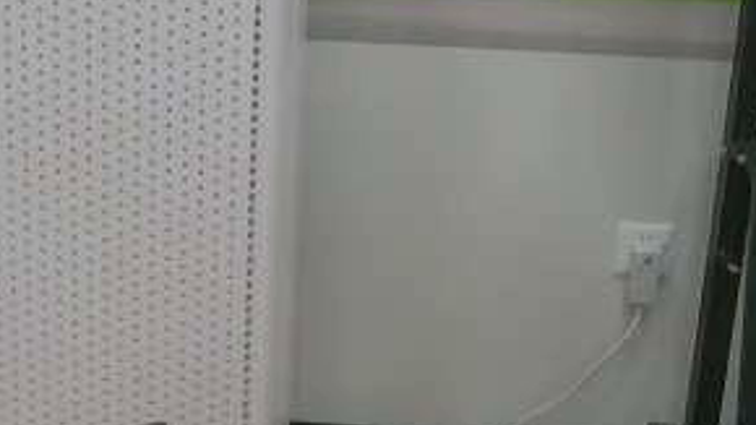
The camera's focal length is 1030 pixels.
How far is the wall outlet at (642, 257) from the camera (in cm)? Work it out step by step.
Real size ≈ 13.0 cm
Edge pixels: (637, 304), (646, 221)
Size in pixels = √((646 − 637)² + (304 − 221)²) = 83 px
Depth = focal length × real size / size in pixels = 1030 × 13.0 / 83 = 161.3 cm
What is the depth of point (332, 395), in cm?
170.2
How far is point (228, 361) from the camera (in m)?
1.128
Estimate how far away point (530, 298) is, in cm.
164.1
